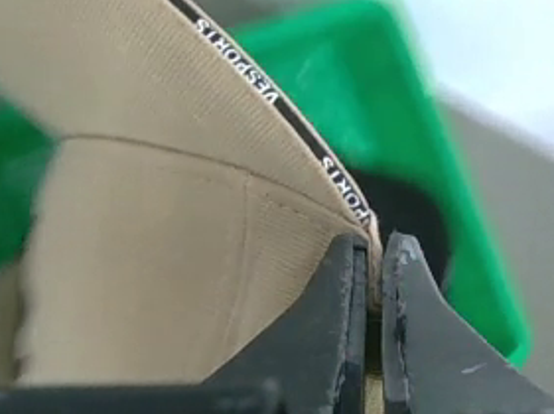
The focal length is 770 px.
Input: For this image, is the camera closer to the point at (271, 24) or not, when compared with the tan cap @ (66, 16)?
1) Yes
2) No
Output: 2)
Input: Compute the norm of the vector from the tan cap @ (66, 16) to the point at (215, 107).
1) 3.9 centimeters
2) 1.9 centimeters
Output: 1)
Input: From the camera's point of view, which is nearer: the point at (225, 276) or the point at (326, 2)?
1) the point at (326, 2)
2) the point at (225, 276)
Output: 2)
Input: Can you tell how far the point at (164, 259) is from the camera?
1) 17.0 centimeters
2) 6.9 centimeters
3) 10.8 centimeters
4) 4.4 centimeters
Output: 1)
